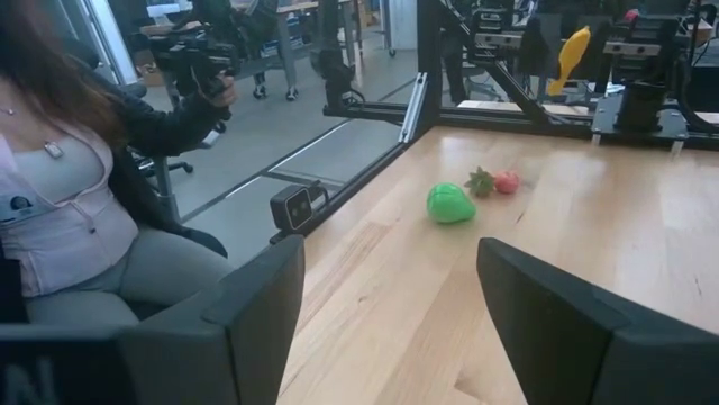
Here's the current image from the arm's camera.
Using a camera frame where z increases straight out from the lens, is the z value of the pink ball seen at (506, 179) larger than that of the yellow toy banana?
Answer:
Yes.
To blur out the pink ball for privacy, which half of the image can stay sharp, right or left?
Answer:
Left.
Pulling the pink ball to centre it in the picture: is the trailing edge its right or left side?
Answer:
Right.
